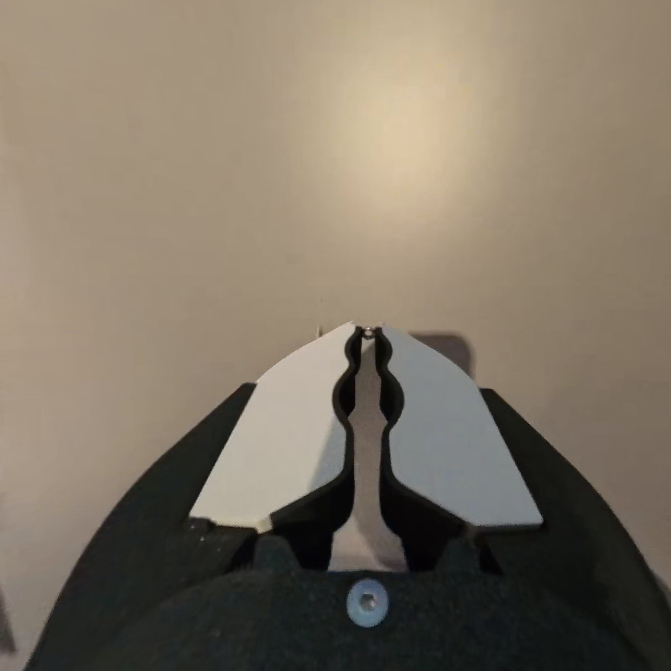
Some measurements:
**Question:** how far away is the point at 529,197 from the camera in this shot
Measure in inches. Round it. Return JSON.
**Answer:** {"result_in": 8}

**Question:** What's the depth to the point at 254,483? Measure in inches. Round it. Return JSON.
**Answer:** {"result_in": 3}

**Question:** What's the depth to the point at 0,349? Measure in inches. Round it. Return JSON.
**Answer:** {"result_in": 11}

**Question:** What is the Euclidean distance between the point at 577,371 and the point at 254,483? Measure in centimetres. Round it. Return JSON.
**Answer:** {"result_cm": 21}

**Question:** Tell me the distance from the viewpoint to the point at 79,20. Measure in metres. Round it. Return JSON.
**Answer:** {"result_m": 0.22}

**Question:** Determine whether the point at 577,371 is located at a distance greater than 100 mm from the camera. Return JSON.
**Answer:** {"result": true}

